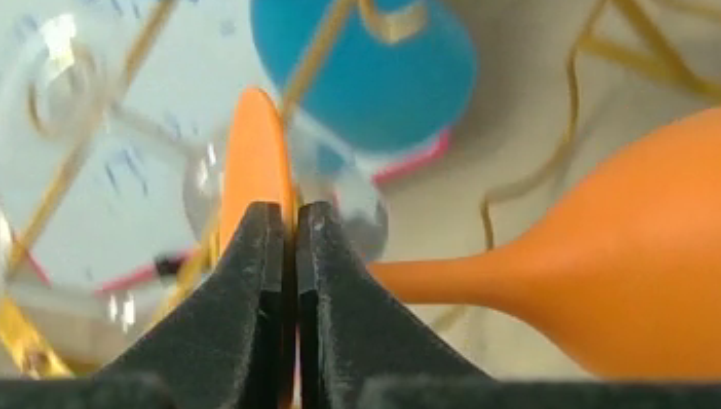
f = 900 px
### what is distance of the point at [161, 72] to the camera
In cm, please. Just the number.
62.4

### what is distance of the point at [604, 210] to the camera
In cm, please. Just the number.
17.9

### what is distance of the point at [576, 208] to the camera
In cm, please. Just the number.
18.3

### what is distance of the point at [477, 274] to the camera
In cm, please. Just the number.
17.8

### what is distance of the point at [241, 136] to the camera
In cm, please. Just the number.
17.0

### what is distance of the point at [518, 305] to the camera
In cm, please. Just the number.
18.0

